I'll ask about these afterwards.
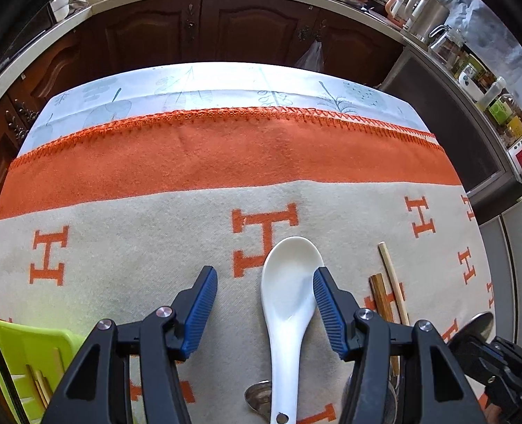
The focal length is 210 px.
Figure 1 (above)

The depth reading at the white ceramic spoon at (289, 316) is 11.6 cm.
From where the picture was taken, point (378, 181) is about 18.6 cm away.
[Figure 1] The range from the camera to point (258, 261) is 13.2 cm.
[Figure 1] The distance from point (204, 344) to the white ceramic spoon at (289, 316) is 5.4 cm.
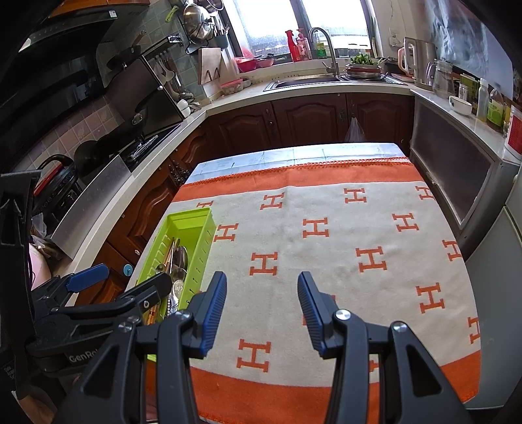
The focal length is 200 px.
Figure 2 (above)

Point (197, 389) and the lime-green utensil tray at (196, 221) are 32.7 cm apart.
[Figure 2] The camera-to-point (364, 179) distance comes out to 39.5 cm.
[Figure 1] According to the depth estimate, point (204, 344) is 10.4 cm from the camera.
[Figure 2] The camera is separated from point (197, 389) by 19.9 cm.
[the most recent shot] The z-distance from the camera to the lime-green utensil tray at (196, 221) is 41.6 cm.
